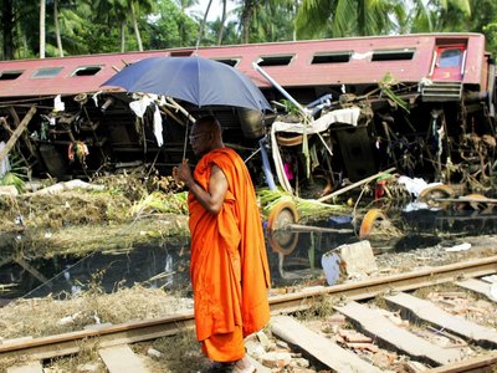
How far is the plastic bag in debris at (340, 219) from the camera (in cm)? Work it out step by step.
Opposite edges: (329, 219), (351, 218)
Physical span ≈ 36.5 cm
Span in the image = sqrt((351 - 329)^2 + (219 - 218)^2) = 22 px
Focal length ≈ 660 px
Depth = focal length * physical span / span in the image = 660 * 36.5 / 22 = 1095.0 cm
